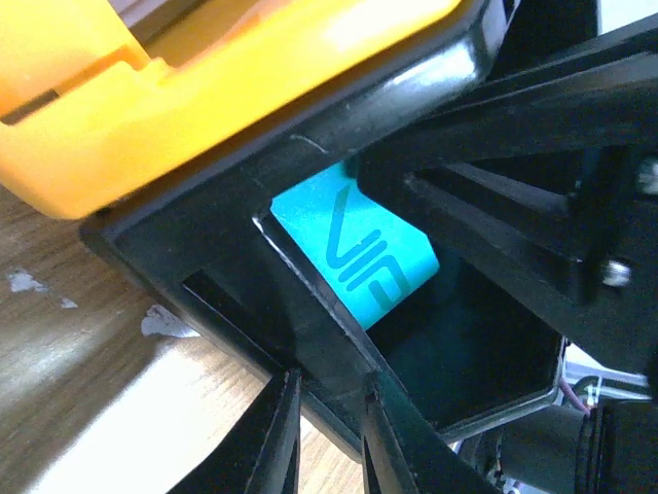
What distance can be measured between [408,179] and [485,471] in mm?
287

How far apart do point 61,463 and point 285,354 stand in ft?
0.184

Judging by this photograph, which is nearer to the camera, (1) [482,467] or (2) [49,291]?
(2) [49,291]

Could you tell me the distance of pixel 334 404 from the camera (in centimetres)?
9.9

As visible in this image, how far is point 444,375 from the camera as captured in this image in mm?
130

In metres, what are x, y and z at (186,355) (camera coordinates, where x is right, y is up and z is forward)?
(-0.039, -0.029, 0.112)

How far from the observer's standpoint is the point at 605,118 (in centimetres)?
6.8

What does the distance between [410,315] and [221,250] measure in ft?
0.323

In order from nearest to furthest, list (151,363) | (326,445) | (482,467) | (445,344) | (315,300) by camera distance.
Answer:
(315,300), (151,363), (445,344), (326,445), (482,467)

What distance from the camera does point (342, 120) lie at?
0.177 feet

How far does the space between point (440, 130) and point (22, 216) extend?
3.49 inches

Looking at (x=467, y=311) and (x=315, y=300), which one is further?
(x=467, y=311)

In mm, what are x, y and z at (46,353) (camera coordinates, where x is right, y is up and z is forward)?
(-60, -22, 85)

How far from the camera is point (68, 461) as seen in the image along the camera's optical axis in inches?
3.54

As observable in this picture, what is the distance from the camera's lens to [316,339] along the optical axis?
84 millimetres

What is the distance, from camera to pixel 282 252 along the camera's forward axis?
0.069 metres

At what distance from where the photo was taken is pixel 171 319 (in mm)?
108

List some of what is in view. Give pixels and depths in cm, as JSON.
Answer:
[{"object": "teal card", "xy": [355, 247], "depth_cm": 11.8}]
